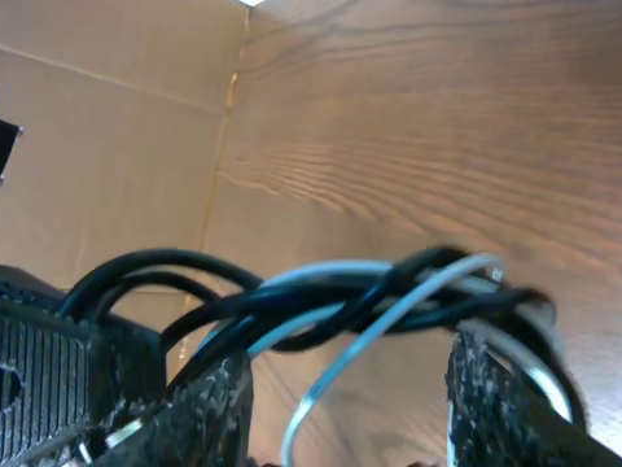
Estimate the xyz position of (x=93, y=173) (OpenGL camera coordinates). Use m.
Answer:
(-0.383, 0.107, -0.769)

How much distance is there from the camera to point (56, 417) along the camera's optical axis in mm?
73

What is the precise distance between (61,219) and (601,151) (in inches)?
31.47

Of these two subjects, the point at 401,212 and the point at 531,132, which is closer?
the point at 531,132

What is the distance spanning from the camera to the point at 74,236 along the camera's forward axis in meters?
0.776

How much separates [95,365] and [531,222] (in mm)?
312

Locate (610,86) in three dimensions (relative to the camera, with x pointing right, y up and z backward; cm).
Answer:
(20.6, 10.1, -27.2)

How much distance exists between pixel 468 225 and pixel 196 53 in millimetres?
672

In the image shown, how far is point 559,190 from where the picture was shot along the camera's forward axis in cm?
29.4

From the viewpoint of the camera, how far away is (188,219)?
34.30 inches

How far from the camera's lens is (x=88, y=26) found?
72.1 centimetres

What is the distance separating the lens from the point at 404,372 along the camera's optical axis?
39.5 cm

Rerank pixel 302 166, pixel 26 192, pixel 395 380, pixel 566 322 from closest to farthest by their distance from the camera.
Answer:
pixel 566 322 < pixel 395 380 < pixel 302 166 < pixel 26 192

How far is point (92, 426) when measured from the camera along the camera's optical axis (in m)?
0.074

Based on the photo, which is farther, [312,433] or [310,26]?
[310,26]

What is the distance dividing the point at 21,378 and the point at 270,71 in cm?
72.4

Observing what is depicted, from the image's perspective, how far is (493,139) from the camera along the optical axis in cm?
34.5

